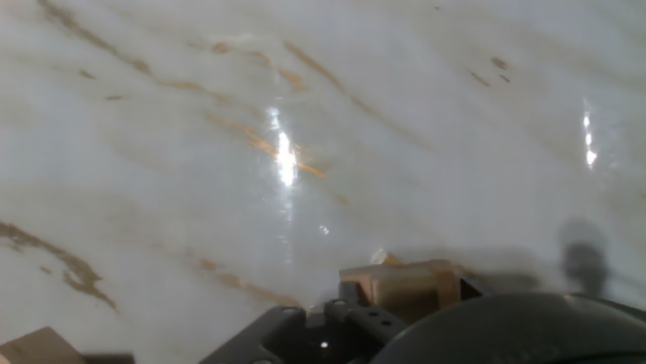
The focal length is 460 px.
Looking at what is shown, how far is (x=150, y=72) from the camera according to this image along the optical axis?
0.303 m

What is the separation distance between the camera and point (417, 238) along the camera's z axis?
29.6 cm

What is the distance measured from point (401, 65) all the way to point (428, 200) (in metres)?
0.091

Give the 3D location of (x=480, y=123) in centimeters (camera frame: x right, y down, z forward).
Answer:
(9.9, -3.9, 30.1)

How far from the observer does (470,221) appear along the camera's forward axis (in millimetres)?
297

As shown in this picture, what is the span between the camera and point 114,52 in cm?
30.4

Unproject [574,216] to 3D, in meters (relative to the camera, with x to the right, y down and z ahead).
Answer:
(0.159, 0.021, 0.296)

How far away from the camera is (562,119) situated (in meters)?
0.300

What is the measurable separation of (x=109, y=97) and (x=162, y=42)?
0.164 ft

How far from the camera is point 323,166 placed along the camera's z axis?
29.9 cm

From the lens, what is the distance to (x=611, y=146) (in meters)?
0.299

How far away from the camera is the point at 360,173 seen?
0.299m

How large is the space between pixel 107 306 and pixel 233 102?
15.4cm

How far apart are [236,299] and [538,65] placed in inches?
9.84

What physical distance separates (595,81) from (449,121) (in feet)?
0.326

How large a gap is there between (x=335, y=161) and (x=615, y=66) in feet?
0.640

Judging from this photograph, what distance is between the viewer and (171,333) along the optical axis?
0.293 m

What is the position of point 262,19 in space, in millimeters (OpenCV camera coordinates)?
(-44, -109, 306)
